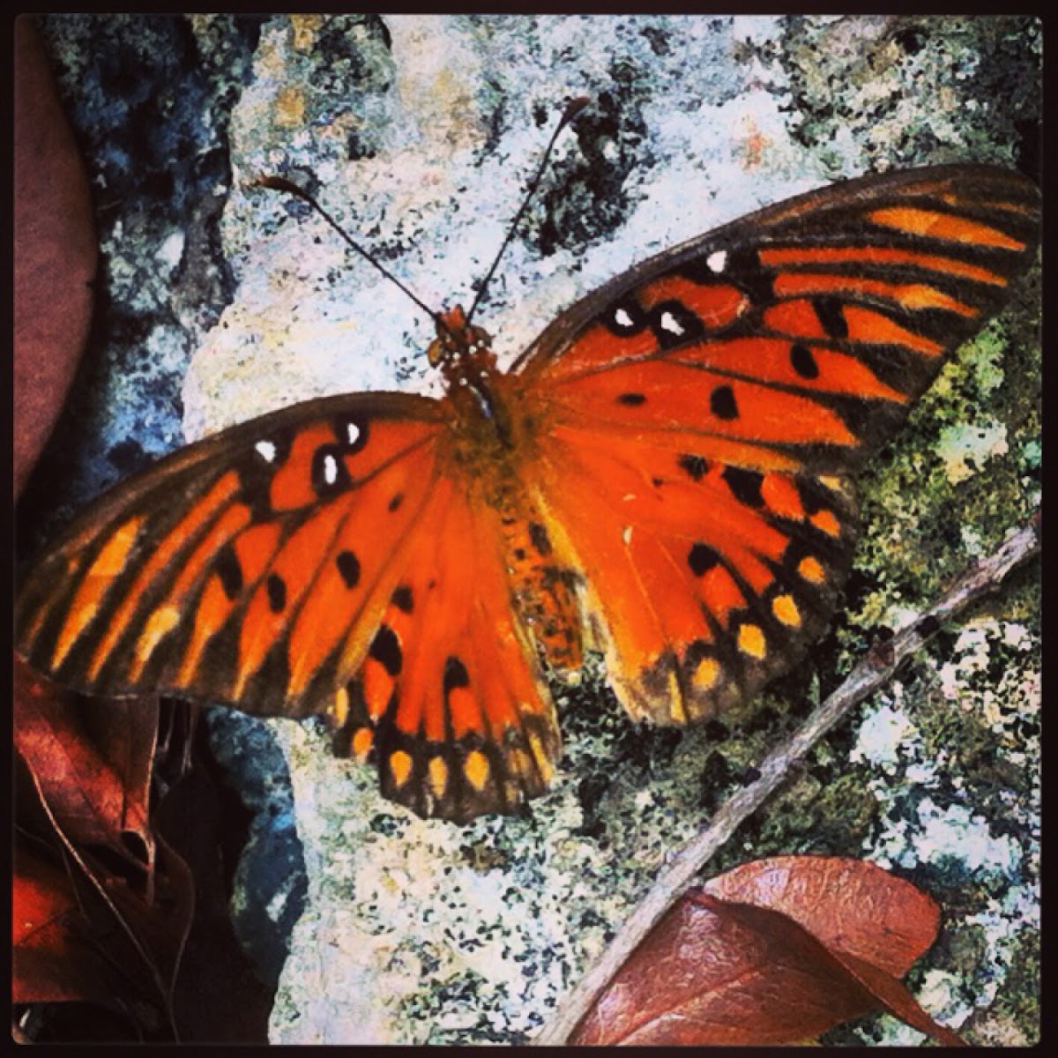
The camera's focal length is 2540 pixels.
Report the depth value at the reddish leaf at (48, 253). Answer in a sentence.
The reddish leaf at (48, 253) is at a depth of 18 cm.
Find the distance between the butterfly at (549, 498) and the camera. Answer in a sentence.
The distance from the camera to the butterfly at (549, 498) comes out to 17 cm.
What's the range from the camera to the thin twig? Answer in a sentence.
The distance between the lens and the thin twig is 17 cm.
